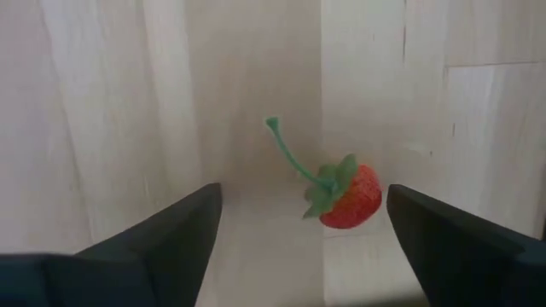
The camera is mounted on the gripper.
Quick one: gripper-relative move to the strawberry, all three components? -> right: 1.5 centimeters, up: 0.8 centimeters, back: 0.8 centimeters
